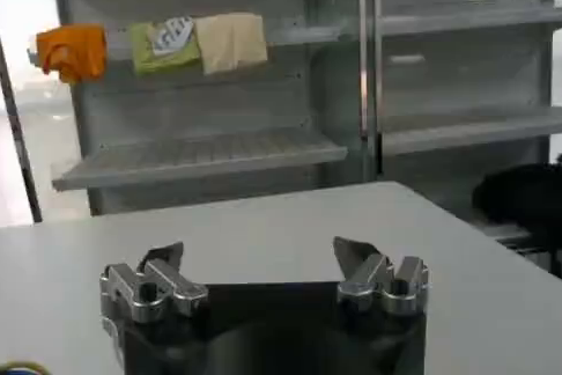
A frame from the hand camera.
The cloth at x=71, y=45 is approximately 18.5 centimetres in width.
